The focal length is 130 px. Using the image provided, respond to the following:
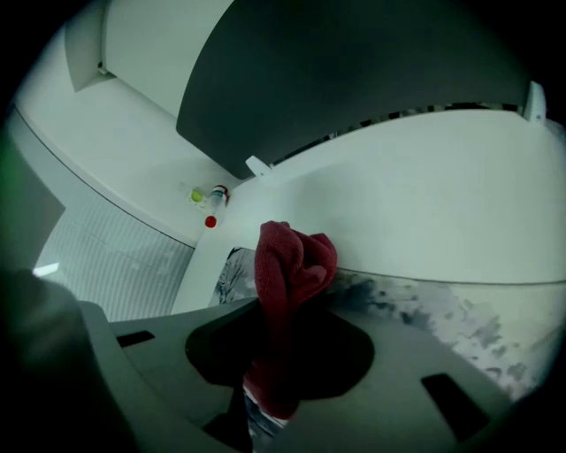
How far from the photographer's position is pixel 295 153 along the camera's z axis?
0.878ft

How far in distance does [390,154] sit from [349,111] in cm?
8.6

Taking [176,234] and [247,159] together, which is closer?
[247,159]

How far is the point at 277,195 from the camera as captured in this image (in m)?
0.231

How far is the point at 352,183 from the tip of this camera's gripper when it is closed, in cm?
13.6

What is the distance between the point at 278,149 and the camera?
9.60 inches

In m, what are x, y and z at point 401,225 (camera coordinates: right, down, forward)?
(0.092, -0.003, 0.083)

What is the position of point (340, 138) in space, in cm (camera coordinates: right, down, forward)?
(9.7, -15.3, 19.1)

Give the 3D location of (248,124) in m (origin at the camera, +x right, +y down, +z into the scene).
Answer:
(-0.061, -0.190, 0.203)

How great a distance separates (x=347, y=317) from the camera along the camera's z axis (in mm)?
61

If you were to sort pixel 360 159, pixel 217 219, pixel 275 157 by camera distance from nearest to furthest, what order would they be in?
pixel 360 159 → pixel 275 157 → pixel 217 219

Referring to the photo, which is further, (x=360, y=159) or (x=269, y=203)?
(x=269, y=203)

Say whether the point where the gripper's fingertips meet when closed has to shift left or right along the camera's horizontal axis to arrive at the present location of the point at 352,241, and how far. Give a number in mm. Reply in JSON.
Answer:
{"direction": "right", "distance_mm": 67}

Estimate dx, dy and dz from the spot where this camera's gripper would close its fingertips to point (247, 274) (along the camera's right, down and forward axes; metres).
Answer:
(-0.042, 0.011, 0.072)

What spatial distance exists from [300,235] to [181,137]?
0.692 m

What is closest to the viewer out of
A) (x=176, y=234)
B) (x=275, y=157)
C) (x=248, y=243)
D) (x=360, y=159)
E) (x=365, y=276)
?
(x=365, y=276)

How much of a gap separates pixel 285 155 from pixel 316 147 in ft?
0.209

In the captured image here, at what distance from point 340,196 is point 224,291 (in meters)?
0.219

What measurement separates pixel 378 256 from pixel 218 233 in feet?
1.186

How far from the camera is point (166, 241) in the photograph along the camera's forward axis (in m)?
0.442

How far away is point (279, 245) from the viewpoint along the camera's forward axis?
0.307ft

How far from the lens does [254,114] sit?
182mm

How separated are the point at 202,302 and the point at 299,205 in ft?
0.881

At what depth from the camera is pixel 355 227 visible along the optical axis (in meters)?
0.110

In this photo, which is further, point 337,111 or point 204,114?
point 204,114

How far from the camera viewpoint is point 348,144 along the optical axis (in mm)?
170

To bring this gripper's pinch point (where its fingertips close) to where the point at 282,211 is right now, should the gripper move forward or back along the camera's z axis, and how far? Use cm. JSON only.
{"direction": "forward", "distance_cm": 8.9}
